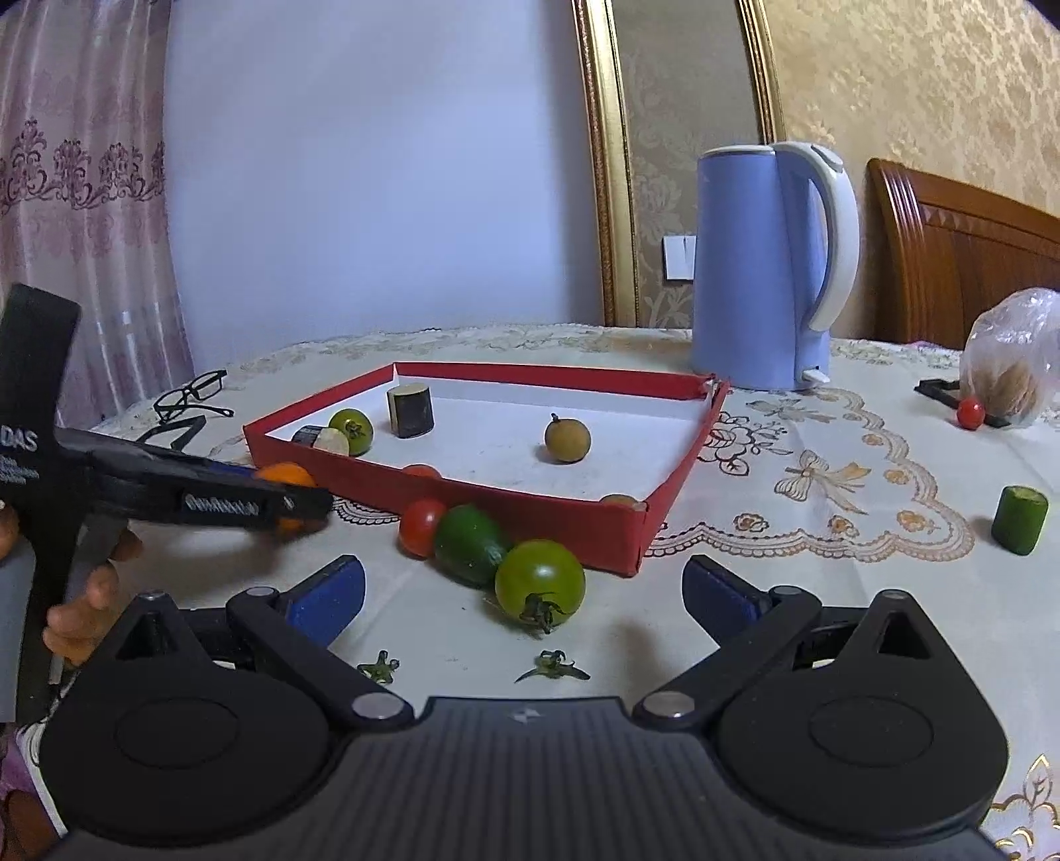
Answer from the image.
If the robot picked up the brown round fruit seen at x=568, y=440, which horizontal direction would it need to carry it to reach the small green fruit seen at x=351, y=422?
Left.

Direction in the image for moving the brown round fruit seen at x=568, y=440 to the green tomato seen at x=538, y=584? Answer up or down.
Down.

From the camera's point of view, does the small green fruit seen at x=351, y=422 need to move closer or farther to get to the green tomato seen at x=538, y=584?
Closer.

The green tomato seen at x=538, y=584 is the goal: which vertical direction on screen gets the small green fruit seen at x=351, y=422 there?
Down.

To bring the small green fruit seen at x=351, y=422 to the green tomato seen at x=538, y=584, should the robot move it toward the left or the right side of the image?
Right.

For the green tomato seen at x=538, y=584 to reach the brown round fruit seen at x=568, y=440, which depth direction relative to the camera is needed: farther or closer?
Farther.

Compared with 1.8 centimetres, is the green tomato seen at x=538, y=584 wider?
Yes.

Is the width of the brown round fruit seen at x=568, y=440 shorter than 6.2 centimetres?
Yes.

